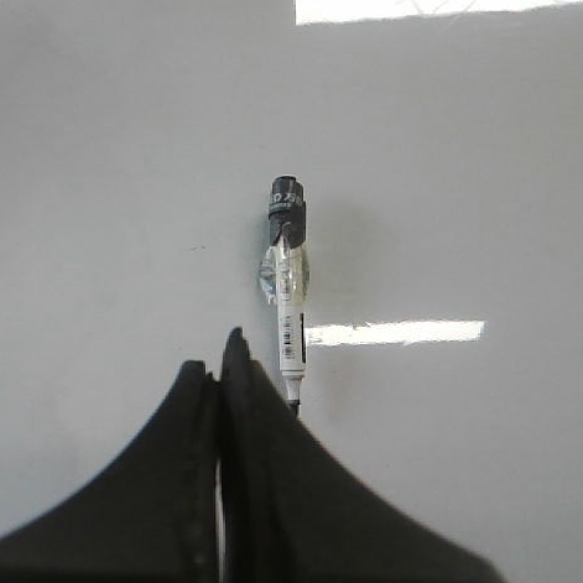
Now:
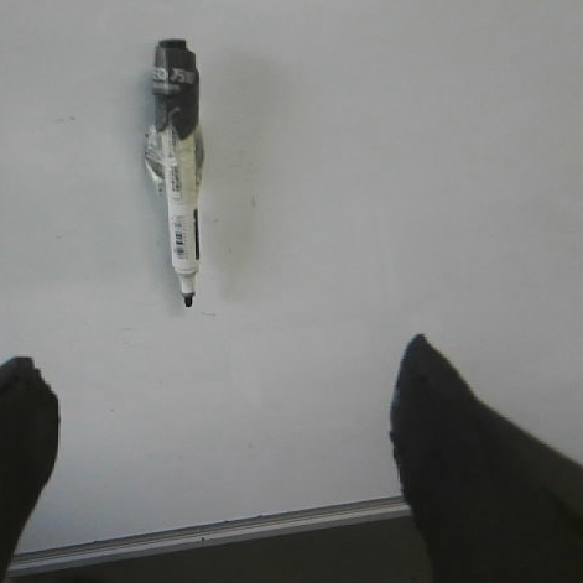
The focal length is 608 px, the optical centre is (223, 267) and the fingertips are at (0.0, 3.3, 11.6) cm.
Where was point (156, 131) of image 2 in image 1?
[270, 247]
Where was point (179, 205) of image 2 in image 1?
[288, 306]
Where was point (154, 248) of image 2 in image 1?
[263, 363]
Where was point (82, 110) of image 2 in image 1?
[211, 242]
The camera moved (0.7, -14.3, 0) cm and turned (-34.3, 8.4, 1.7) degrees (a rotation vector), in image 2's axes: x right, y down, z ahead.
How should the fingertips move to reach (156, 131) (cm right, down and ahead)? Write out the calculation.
Same point in image 1: (270, 247)
Lens distortion: small
Corrected for the turn = (270, 247) rotated by (34.3, -8.4, -1.7) degrees = (171, -179)
Disparity in y = -179 - 131 = -310 px
Pixels from centre = -179 - 267 = -446 px
Depth = (focal length · move down - pixels from centre · move ahead) / disparity = (608 · (-14.3) - (-446) · 0) / (-310) = (-8694.4 - 0) / (-310) = -8694.4 / (-310) = 28.0 cm
Right of the camera = (x - centre x) · depth / focal length = (156 - 223) · 28.0 / 608 = -3.1 cm
Down from the camera = (y - centre y) · depth / focal length = (131 - 267) · 28.0 / 608 = -6.3 cm
From the fingertips = (right, down, depth) - fingertips = (-3.1, -6.3, 28.0) - (0.0, 3.3, 11.6) = (-3.1, -9.6, 16.4) cm
Would the fingertips close on that exact spot? no
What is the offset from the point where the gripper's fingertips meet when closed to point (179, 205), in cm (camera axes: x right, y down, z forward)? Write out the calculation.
Same point in image 1: (288, 306)
Lens distortion: small
Corrected for the turn = (288, 306) rotated by (34.3, -8.4, -1.7) degrees = (194, -94)
Disparity in y = -94 - 205 = -299 px
Pixels from centre = -94 - 267 = -361 px
Depth = (focal length · move down - pixels from centre · move ahead) / disparity = (608 · (-14.3) - (-361) · 0) / (-299) = (-8694.4 - 0) / (-299) = -8694.4 / (-299) = 29.1 cm
Right of the camera = (x - centre x) · depth / focal length = (179 - 223) · 29.1 / 608 = -2.1 cm
Down from the camera = (y - centre y) · depth / focal length = (205 - 267) · 29.1 / 608 = -3.0 cm
From the fingertips = (right, down, depth) - fingertips = (-2.1, -3.0, 29.1) - (0.0, 3.3, 11.6) = (-2.1, -6.3, 17.5) cm
Would the fingertips close on that exact spot? no
